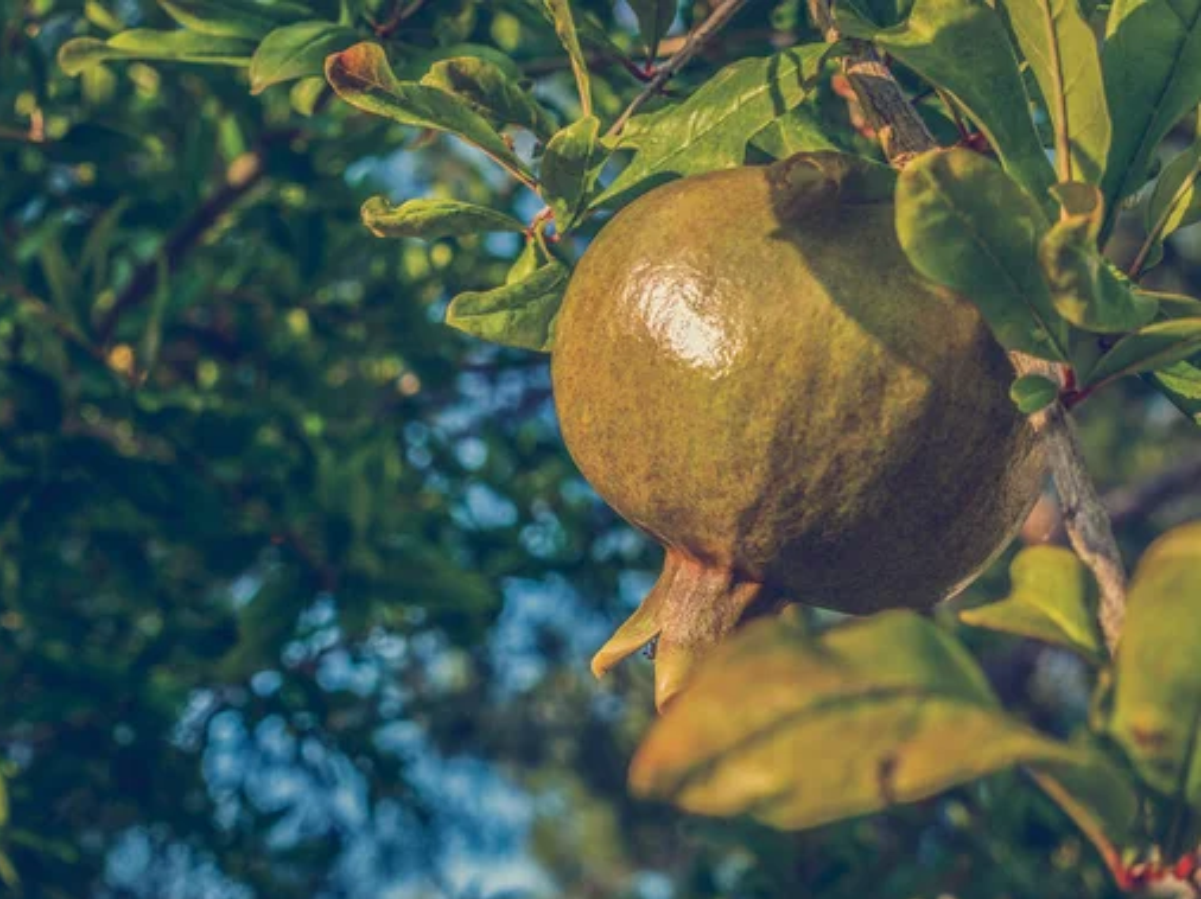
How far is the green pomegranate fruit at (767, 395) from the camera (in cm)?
40.7
